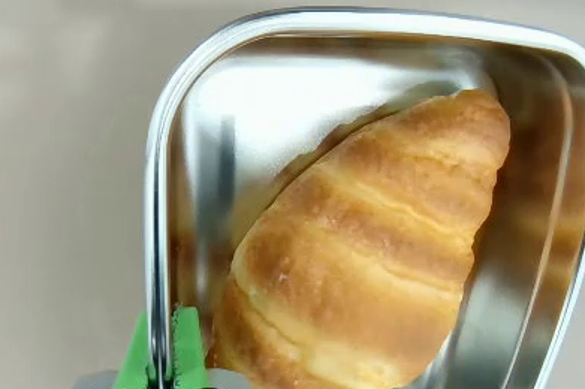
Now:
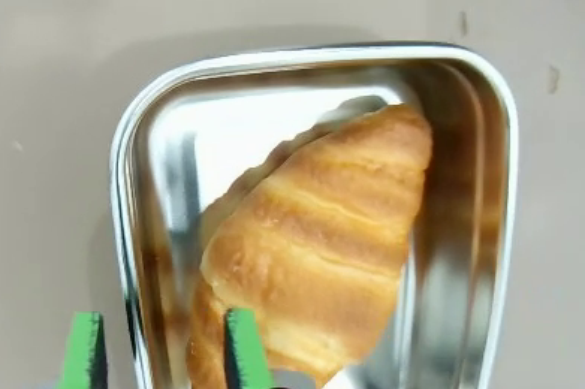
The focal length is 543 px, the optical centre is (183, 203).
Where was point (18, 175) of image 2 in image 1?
out of view
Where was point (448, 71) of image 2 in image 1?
moved
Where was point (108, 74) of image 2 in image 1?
out of view
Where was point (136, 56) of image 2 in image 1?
out of view
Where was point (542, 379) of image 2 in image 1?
hidden
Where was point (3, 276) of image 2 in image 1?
out of view
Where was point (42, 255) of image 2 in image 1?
out of view
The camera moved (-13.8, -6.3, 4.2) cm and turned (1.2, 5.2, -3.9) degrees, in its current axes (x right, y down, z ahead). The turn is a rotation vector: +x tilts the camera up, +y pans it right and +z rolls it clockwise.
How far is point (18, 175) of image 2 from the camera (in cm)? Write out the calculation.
In image 1: out of view, so can't triangulate
Estimated depth ≈ 20.0 cm
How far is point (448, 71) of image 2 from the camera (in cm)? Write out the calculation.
In image 1: it moved, so can't triangulate
Estimated depth ≈ 17.3 cm
